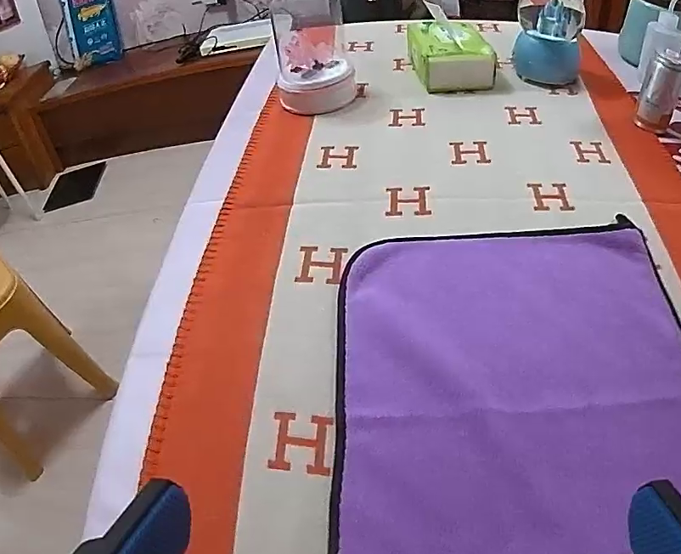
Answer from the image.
The camera sees the spot at pixel (170,298) at a depth of 472 millimetres.
The straight-line distance between the spot at pixel (473,164) and the towel located at (519,405) is 305 millimetres.
Going straight from the spot at pixel (22,30) to the spot at pixel (230,280) covers 2411 millimetres.
